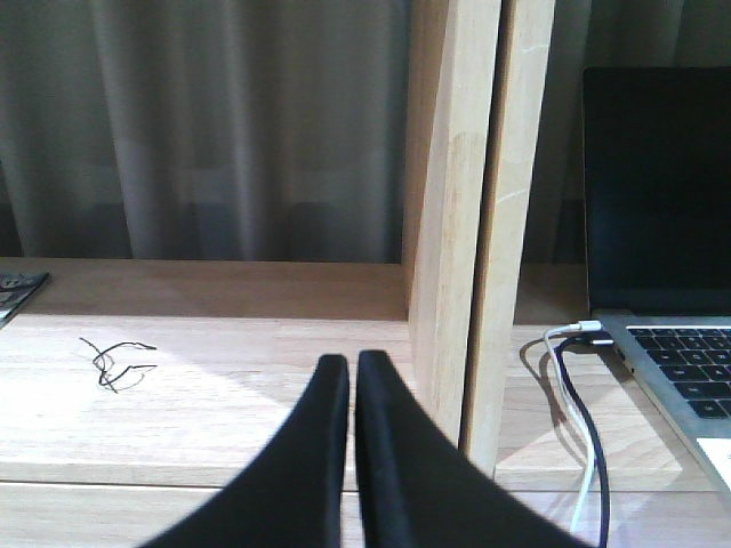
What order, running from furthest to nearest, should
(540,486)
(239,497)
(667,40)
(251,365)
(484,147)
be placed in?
(667,40), (251,365), (540,486), (484,147), (239,497)

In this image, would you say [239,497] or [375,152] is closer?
[239,497]

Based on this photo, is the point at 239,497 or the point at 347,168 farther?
the point at 347,168

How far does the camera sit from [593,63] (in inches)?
23.54

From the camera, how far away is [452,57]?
0.821 ft

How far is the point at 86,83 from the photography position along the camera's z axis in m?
0.618

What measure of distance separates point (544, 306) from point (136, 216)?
0.447m

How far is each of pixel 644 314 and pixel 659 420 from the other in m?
0.130

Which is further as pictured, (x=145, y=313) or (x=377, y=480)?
(x=145, y=313)

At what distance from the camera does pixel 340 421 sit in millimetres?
89

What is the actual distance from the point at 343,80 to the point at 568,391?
1.263 feet

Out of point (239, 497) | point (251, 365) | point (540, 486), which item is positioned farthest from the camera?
point (251, 365)

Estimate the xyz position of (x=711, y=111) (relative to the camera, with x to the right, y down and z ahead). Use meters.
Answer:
(0.313, -0.122, 0.497)

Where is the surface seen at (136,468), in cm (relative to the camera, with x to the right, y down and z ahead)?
(-12.7, 12.8, 33.7)

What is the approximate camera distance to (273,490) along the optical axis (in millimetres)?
70

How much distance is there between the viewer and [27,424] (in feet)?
1.205

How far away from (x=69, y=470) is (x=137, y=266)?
0.297 metres

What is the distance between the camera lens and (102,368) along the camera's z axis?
42.8cm

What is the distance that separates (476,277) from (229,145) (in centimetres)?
41.3

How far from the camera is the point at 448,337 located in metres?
0.298

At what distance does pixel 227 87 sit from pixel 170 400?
1.146 ft

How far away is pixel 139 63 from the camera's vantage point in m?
0.591

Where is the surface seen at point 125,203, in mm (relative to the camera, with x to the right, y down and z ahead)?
(-257, -54, 646)
